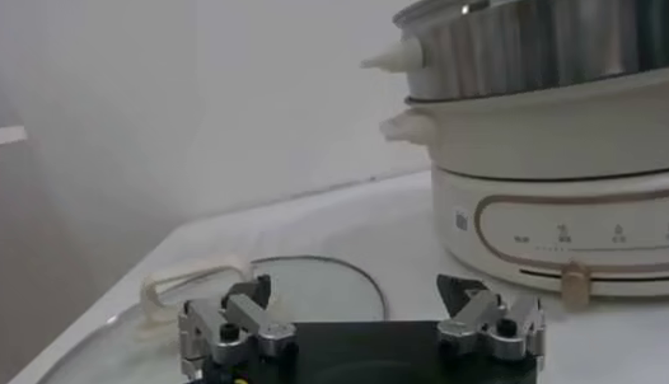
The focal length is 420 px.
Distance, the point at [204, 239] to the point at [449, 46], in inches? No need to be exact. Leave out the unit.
19
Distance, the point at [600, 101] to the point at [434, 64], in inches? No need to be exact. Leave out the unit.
4
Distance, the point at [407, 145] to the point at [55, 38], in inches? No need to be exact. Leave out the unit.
24
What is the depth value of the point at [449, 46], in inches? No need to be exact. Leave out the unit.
11
